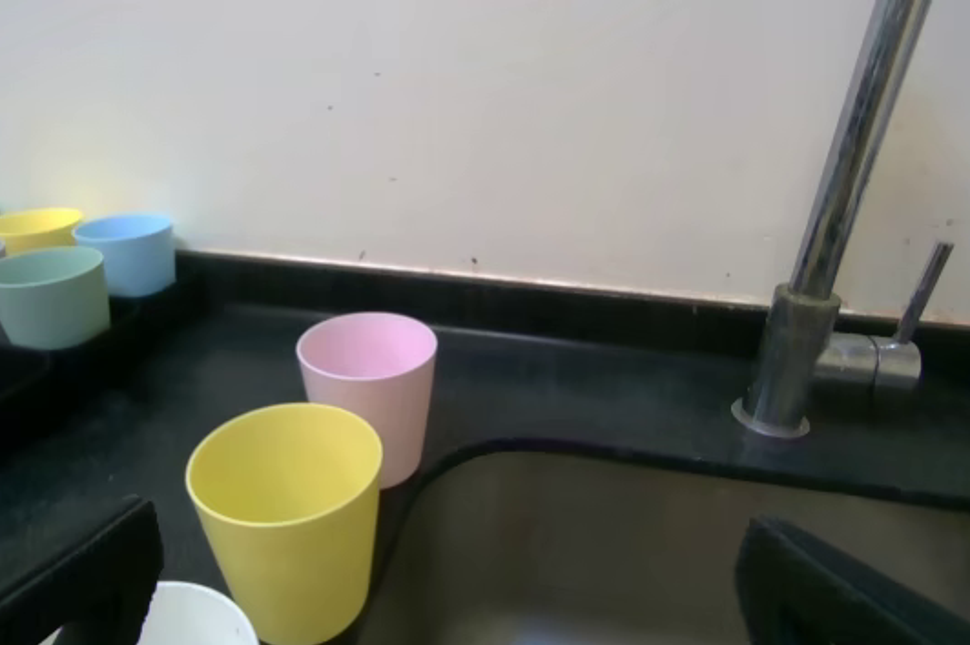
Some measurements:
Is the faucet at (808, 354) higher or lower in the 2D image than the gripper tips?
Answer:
Higher.
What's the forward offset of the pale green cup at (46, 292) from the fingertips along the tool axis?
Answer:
About 27 centimeters.
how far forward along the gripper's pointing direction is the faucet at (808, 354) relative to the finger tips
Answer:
About 24 centimeters.
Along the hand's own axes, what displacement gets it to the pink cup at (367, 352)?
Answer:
Left: 6 centimeters; down: 10 centimeters; forward: 23 centimeters.
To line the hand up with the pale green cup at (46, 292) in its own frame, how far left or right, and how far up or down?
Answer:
Left: 27 centimeters; down: 9 centimeters.
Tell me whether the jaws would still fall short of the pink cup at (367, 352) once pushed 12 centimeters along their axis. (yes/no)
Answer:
Yes.
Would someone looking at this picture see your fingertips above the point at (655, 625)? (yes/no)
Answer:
Yes.
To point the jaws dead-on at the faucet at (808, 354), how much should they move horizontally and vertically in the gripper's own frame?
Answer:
Right: 21 centimeters; down: 11 centimeters.
